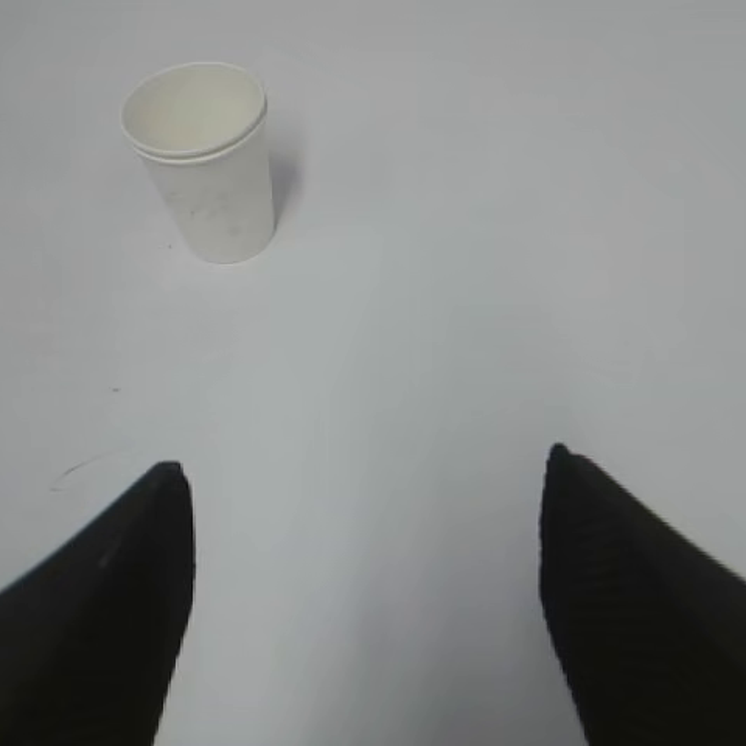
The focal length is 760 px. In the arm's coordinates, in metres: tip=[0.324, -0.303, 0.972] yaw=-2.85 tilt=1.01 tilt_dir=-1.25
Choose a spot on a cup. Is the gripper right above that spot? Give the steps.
Cup: pixel (202, 160)
Going straight down, the gripper lands at: (389, 706)
Offset right in the image: about -0.080 m
Offset up in the image: about 0.229 m
Image right, in the arm's axes = (cos(yaw), sin(yaw)) = (cos(-2.85), sin(-2.85)) = (-0.958, -0.287)
Image up, in the arm's axes = (-sin(yaw), cos(yaw)) = (0.287, -0.958)
Move = offset right * image right + offset up * image up = -0.080 * (-0.958, -0.287) + 0.229 * (0.287, -0.958) = (0.142, -0.196) m
Target = tip + move = (0.324, -0.303) + (0.142, -0.196) = (0.466, -0.499) m
Distance to move = sqrt(0.142^2 + (-0.196)^2) = 0.242 m
Lined up (within 0.02 m)? 0.242 >= 0.02, so no
